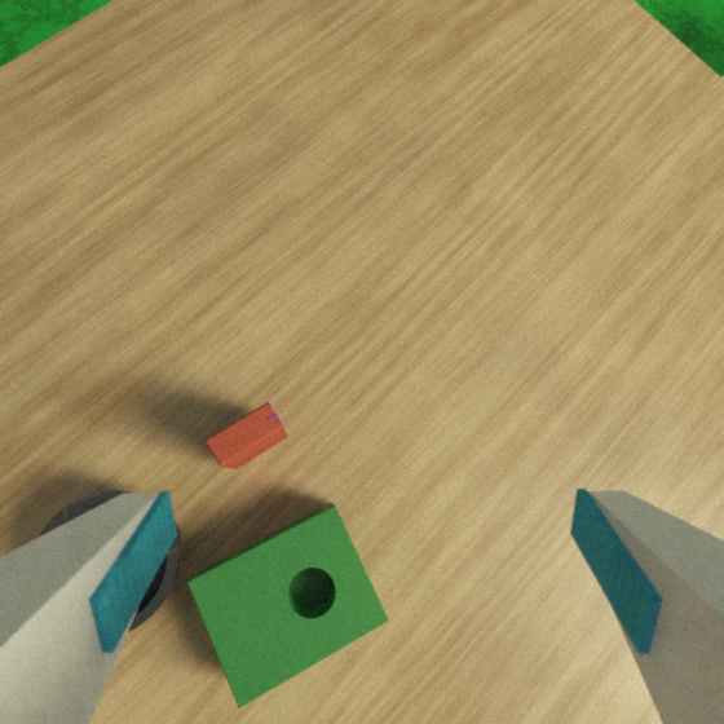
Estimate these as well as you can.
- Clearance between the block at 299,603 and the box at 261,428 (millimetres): 34
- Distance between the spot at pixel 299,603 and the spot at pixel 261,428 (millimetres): 86
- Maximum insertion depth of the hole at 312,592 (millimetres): 17
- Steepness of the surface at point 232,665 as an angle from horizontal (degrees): 0
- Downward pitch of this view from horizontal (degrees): 75
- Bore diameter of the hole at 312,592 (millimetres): 20
